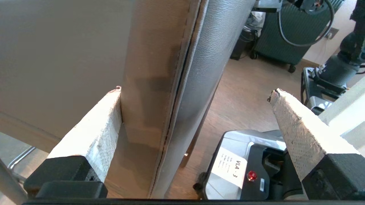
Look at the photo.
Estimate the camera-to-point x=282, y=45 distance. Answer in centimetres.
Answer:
Close to 150 centimetres.
